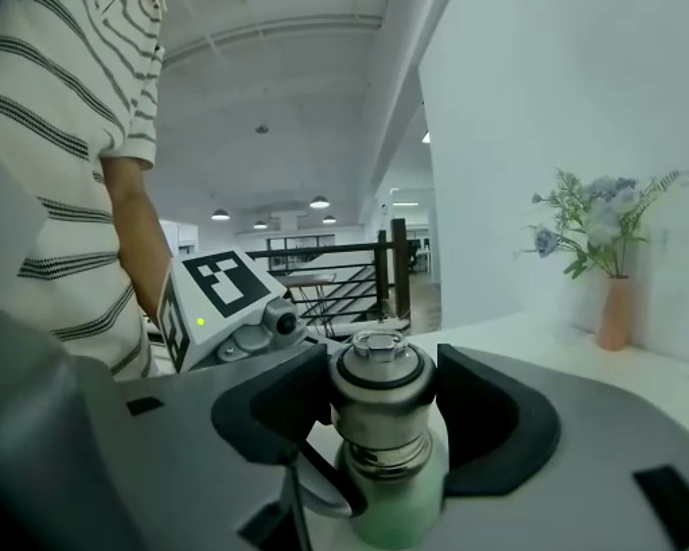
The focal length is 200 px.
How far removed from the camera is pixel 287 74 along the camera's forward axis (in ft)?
6.77

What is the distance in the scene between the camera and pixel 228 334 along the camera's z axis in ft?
0.40

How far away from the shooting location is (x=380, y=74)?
1.57m

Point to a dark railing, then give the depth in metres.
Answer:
(400, 280), 2.237 metres

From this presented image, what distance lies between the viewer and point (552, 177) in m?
0.28

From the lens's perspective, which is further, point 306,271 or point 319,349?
point 306,271

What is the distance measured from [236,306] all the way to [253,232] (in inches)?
228.31

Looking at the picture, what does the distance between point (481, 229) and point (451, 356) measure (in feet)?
2.30

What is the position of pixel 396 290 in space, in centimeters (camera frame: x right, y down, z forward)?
(58.4, 17.7, 227.4)

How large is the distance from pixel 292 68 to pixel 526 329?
3.55 metres

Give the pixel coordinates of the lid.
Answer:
(380, 373)

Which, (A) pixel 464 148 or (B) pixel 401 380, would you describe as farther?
(A) pixel 464 148

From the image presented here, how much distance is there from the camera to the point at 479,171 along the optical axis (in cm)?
55.1

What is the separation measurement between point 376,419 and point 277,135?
4.33m

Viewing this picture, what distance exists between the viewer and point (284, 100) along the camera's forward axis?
250.1 cm

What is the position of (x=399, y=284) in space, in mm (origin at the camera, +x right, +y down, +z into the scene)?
(610, 115, 2248)

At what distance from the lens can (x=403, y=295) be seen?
225.9cm

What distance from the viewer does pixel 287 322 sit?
151 mm

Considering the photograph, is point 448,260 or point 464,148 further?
point 448,260
